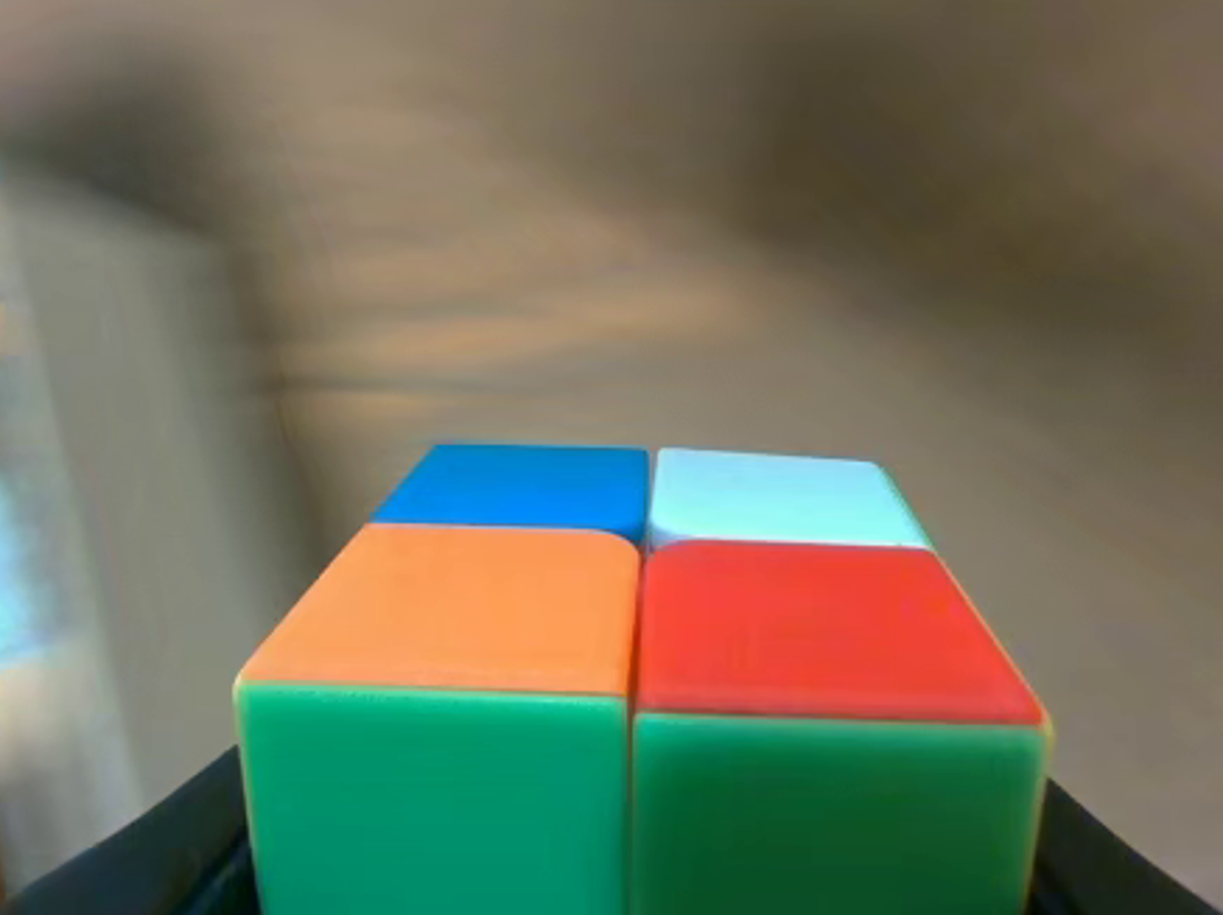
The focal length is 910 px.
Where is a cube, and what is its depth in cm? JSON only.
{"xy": [840, 728], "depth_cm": 5.3}
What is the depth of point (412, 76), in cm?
28.2
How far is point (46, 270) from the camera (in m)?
0.203
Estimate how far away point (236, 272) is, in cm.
28.5
